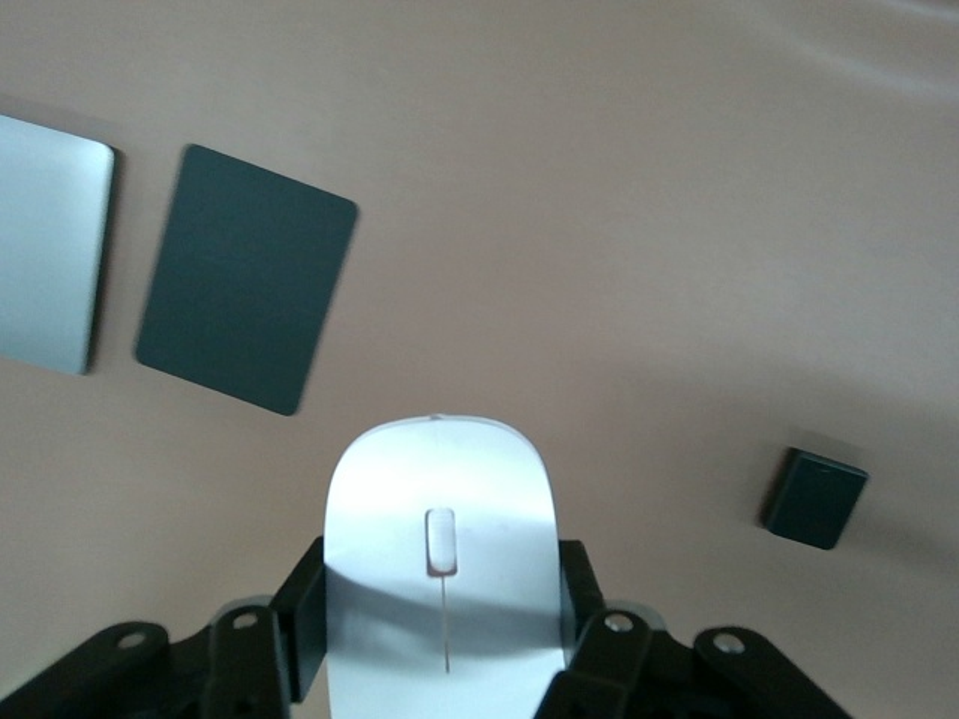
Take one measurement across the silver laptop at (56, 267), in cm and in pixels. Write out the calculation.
Physical size: about 21.1 cm
Edges: (56, 131), (56, 369)
Apparent size = 369 - 131 = 238 px
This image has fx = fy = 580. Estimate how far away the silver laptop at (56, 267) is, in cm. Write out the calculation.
Depth = focal length * physical size / apparent size = 580 * 21.1 / 238 = 51.4 cm
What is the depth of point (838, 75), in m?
0.486
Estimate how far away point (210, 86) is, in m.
0.494
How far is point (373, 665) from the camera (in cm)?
13.9
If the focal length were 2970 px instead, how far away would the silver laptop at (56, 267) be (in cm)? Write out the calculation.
Depth = focal length * physical size / apparent size = 2970 * 21.1 / 238 = 263.3 cm
